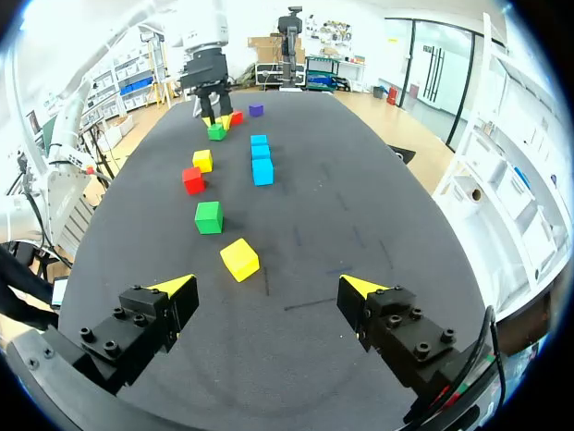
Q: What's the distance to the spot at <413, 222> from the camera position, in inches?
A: 10.7 inches
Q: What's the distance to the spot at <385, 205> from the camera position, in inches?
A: 11.5 inches
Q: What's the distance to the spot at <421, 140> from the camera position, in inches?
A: 90.0 inches
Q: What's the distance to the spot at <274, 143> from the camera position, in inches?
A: 15.7 inches
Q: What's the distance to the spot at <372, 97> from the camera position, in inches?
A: 137.9 inches
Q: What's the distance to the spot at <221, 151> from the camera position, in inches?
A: 14.8 inches
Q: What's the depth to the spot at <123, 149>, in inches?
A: 76.0 inches
